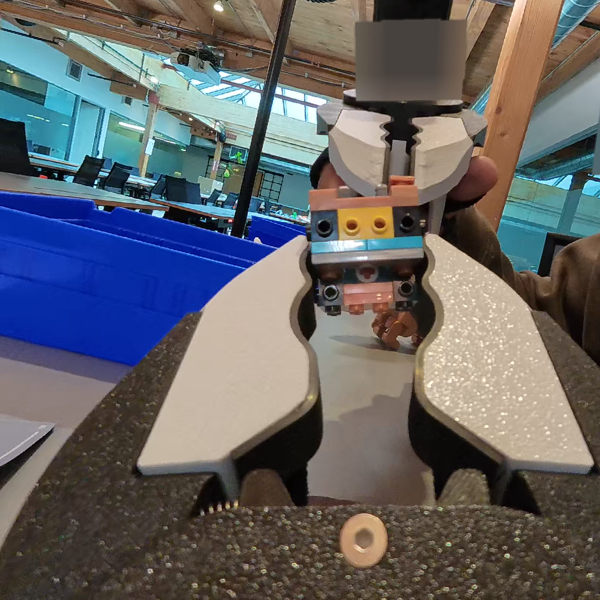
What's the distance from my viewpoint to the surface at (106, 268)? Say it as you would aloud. Thirty-three centimetres
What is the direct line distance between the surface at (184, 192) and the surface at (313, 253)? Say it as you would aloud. Five hundred eight centimetres
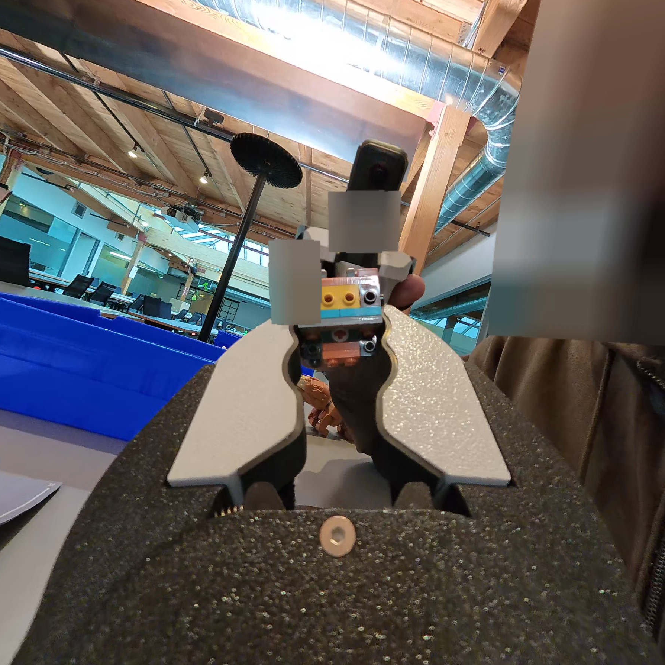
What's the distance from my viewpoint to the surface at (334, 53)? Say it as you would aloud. One hundred seventy centimetres
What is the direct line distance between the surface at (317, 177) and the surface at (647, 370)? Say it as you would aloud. Four hundred eighty centimetres
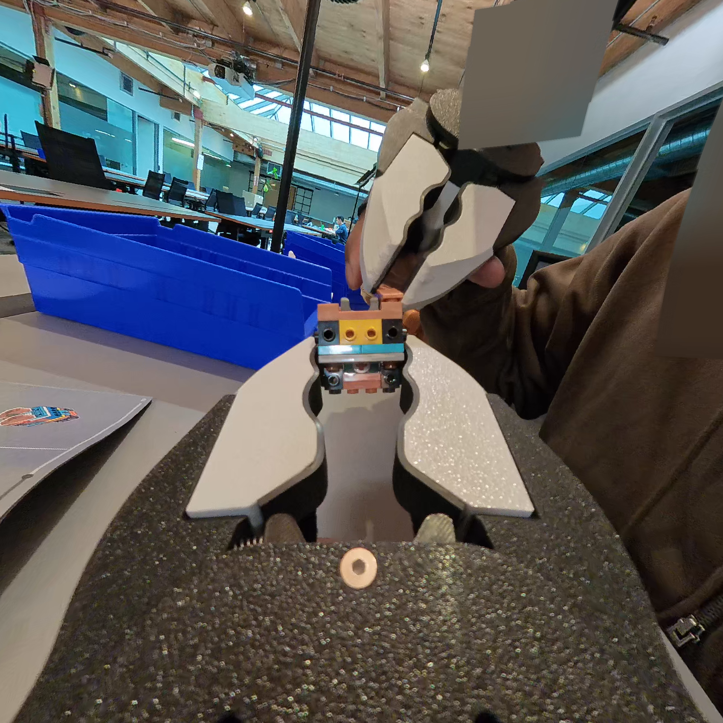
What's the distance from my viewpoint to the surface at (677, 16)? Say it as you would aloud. Two hundred thirty-seven centimetres
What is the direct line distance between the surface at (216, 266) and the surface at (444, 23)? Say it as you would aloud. Five hundred nine centimetres
